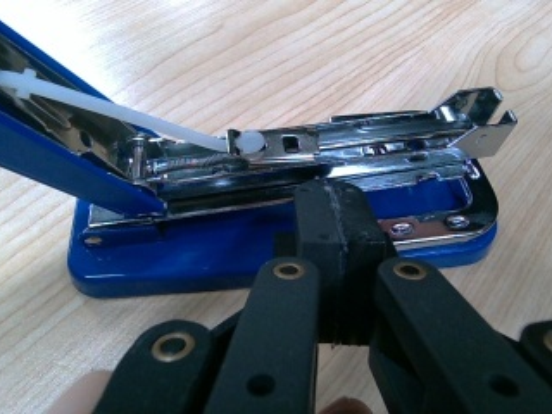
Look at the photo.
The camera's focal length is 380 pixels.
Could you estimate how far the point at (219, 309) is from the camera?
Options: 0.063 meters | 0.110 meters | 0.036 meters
0.110 meters

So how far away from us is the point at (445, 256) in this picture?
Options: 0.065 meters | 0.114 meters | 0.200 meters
0.114 meters

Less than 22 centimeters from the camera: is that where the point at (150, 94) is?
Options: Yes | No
Yes

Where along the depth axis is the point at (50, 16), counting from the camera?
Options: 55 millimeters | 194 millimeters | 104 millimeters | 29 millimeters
194 millimeters

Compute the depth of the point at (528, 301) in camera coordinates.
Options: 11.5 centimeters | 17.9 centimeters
11.5 centimeters

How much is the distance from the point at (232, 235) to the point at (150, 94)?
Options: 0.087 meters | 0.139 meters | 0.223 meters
0.087 meters

